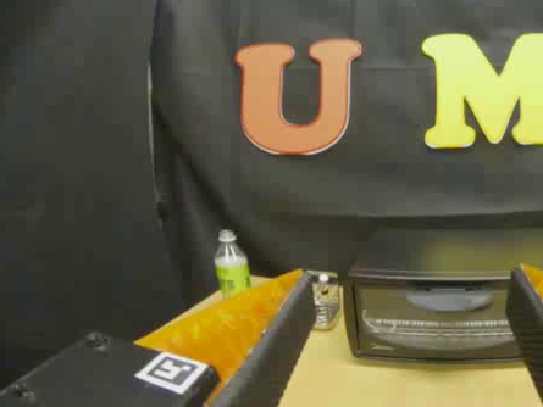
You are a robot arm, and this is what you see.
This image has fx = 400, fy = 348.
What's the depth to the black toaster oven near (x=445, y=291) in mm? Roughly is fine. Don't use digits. four hundred sixty-eight millimetres
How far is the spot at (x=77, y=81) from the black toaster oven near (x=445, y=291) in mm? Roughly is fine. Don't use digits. nine hundred two millimetres
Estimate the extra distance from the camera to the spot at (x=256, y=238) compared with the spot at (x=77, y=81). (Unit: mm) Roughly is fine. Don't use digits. one hundred seventy-four millimetres
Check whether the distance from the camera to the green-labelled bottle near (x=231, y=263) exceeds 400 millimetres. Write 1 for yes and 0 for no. 1
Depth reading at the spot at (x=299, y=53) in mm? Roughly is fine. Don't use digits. nine hundred twenty-nine millimetres
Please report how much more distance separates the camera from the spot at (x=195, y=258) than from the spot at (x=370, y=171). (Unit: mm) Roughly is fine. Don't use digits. two hundred thirty-eight millimetres
